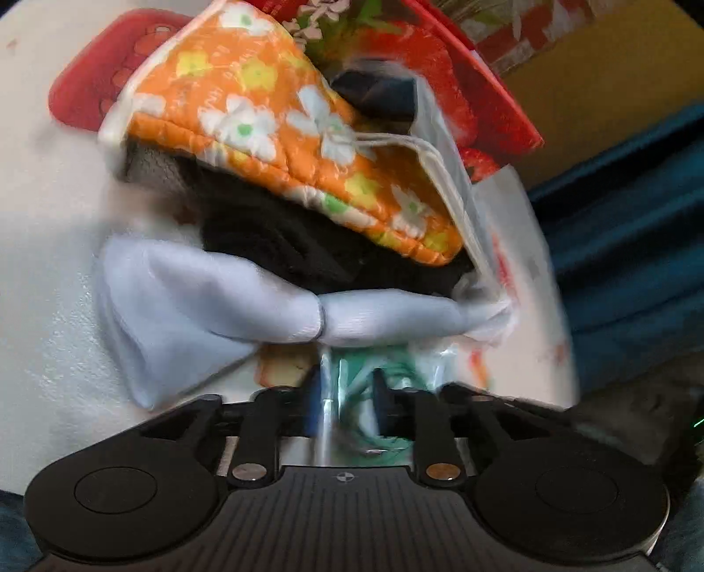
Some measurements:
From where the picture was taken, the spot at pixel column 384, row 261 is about 16.5 centimeters away.
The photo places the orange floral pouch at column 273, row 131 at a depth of 11.6 centimeters.
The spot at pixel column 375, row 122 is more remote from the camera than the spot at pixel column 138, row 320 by 8.6 centimeters.
